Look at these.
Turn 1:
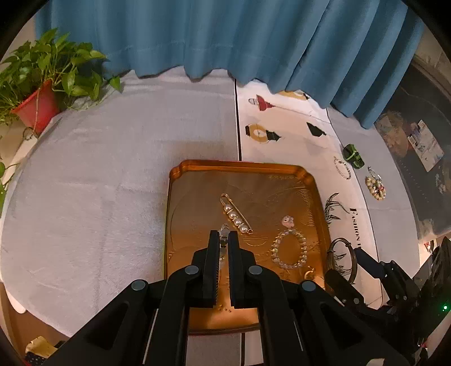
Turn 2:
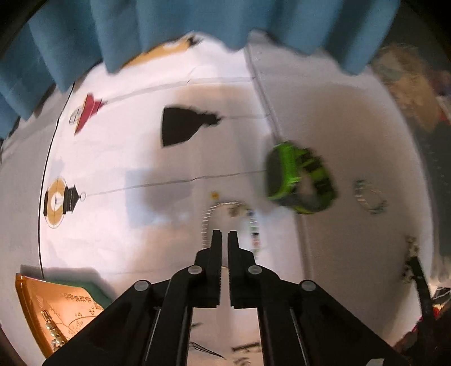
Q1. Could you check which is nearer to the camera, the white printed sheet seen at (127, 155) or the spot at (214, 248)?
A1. the spot at (214, 248)

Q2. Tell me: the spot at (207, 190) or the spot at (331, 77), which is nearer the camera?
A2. the spot at (207, 190)

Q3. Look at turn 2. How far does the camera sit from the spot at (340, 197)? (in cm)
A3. 15.7 cm

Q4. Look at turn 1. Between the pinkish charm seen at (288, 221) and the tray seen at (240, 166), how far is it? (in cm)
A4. 12.1 cm

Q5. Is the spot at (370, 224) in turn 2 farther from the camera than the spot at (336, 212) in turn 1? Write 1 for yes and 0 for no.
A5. 0

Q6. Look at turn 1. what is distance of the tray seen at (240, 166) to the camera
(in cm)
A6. 29.0 cm

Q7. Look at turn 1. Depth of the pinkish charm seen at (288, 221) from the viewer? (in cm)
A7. 26.1 cm

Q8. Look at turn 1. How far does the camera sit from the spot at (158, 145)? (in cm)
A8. 29.6 cm

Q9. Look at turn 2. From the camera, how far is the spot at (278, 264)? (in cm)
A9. 13.8 cm

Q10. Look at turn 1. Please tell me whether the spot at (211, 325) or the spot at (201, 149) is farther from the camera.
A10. the spot at (201, 149)

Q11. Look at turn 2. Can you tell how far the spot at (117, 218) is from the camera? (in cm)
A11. 14.1 cm

